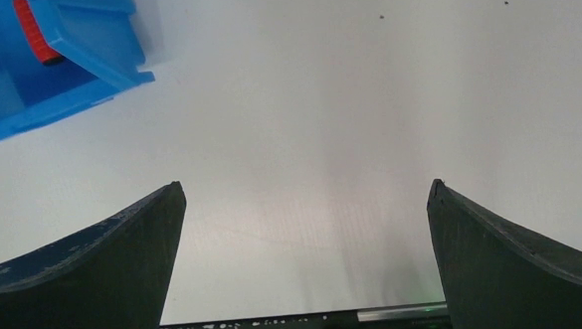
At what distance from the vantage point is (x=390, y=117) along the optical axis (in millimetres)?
343

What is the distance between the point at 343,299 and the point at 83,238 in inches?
13.05

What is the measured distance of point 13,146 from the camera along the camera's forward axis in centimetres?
40.8

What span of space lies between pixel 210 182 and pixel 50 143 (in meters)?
0.15

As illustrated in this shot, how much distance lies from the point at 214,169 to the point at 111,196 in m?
0.10

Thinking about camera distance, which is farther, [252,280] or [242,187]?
[252,280]

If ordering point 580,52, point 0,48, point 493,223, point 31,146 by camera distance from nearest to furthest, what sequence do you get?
point 493,223 → point 580,52 → point 0,48 → point 31,146

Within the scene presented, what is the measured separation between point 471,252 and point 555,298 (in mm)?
37

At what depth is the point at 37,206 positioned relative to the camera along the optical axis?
1.384 ft

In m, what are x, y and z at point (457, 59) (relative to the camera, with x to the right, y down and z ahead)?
(0.128, -0.081, 0.321)

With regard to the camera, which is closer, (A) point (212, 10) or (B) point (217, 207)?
(A) point (212, 10)

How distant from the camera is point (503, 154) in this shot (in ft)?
1.10

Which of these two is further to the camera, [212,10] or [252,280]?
[252,280]

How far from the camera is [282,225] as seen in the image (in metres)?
0.39

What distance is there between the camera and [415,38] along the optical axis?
1.057 feet

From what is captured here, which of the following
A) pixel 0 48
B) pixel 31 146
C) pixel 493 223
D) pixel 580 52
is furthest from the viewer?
pixel 31 146

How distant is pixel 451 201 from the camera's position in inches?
4.87

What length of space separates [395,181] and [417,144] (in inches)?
1.42

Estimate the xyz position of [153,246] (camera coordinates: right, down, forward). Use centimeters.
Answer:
(-3.8, 2.3, 12.2)

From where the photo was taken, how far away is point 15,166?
16.28 inches

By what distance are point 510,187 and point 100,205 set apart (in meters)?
0.36

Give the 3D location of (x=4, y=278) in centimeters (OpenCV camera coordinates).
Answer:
(-4.9, 1.9, 7.5)

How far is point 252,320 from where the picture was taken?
1.376 ft
